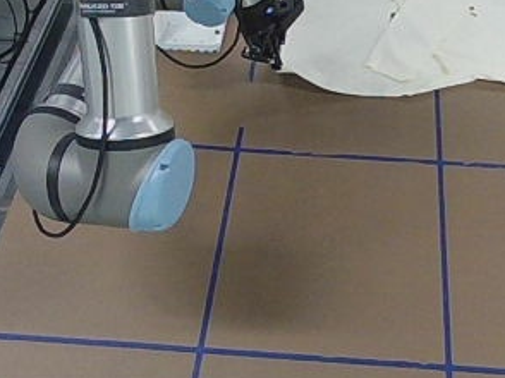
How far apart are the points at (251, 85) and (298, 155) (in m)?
0.21
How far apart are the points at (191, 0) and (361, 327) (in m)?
0.59
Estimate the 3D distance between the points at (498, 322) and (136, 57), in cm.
71.3
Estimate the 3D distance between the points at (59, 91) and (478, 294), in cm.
73.2
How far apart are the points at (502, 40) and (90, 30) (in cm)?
100.7
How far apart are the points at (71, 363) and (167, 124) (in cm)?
48.5
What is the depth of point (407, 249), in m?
1.13
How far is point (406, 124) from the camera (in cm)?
129.6
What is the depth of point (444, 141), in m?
1.27
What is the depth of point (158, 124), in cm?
75.0
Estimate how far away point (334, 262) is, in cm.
111.4
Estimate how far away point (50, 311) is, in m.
1.06
